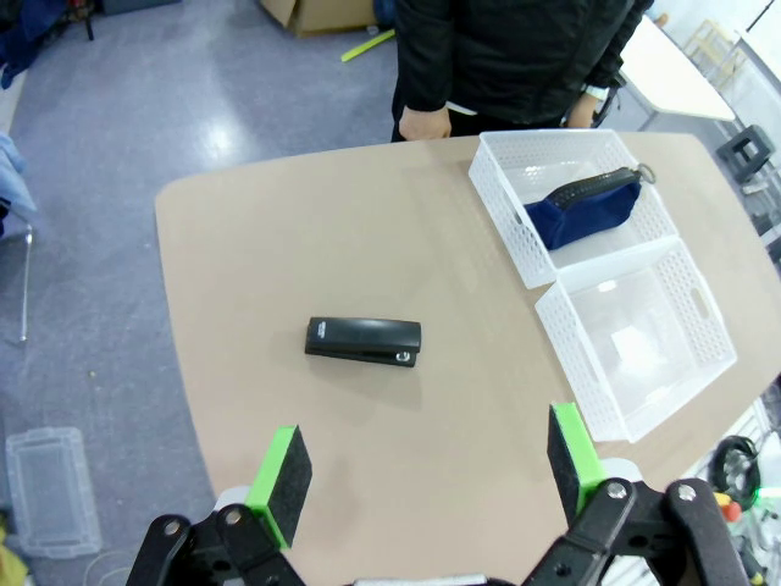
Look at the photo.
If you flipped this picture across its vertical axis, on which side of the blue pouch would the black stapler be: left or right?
right
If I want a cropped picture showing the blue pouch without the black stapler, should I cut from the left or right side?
left
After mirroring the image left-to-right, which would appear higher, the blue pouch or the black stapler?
the blue pouch
